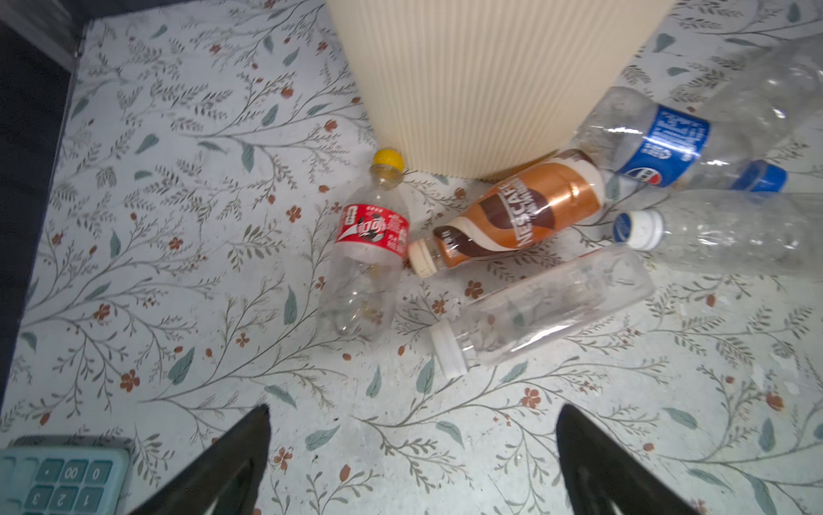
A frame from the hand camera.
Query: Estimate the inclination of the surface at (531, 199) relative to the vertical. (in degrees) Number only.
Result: 78
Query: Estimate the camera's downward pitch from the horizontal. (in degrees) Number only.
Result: 73
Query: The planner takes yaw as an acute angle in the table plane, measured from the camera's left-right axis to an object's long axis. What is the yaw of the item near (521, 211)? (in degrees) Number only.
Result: 21
